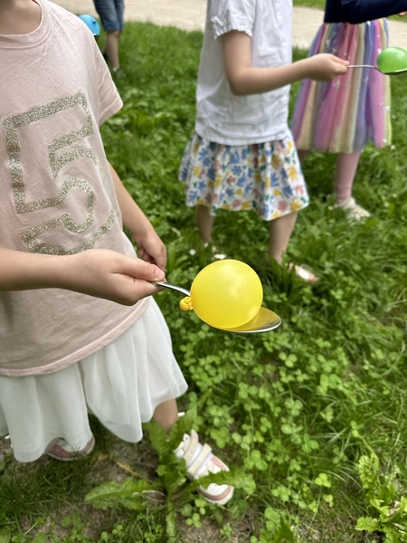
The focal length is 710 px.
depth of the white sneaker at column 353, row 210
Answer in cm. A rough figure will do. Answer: 204 centimetres
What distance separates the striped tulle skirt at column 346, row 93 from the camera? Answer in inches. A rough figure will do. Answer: 73 inches
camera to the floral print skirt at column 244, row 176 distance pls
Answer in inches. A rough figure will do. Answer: 63 inches
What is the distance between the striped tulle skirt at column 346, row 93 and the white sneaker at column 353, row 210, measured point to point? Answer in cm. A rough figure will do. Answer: 35 centimetres
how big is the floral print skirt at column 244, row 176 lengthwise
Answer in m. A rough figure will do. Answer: 0.29 metres
